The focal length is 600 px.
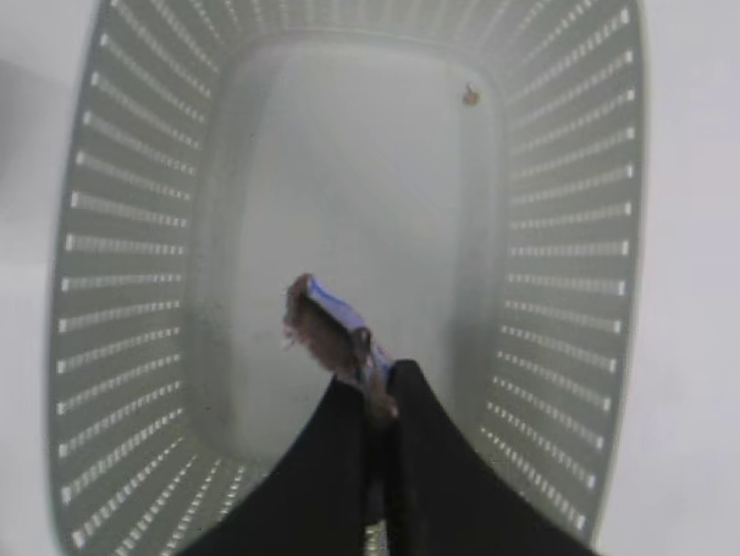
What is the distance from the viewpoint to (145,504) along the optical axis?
0.198 metres

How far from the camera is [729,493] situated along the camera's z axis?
0.862 ft

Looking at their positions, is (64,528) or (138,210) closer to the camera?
(64,528)

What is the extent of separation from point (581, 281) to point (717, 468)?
0.134 m

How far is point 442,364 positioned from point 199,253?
11.0cm

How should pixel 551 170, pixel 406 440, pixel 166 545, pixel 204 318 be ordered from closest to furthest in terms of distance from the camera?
pixel 406 440, pixel 166 545, pixel 551 170, pixel 204 318

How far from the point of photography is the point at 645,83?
16.4 centimetres

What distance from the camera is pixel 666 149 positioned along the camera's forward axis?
257 mm

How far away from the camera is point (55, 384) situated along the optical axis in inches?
6.28

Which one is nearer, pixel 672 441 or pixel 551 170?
pixel 551 170

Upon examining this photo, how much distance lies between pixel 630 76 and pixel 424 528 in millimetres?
150

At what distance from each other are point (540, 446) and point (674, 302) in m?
0.103

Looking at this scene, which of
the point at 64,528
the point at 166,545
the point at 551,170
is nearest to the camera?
the point at 64,528

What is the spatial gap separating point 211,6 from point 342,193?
84 mm

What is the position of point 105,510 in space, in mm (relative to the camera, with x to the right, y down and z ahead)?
(-76, 67, 179)

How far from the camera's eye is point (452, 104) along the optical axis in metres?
0.250

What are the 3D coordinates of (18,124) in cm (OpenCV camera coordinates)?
(-14.1, -6.2, 24.3)

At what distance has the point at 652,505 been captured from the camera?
0.261m

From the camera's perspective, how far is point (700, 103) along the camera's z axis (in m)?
0.257

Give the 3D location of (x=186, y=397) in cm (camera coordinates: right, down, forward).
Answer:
(-7.3, 4.7, 24.2)

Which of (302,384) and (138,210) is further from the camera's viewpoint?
(302,384)

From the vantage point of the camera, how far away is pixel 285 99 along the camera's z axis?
24.7 cm

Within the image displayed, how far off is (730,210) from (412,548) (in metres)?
0.252
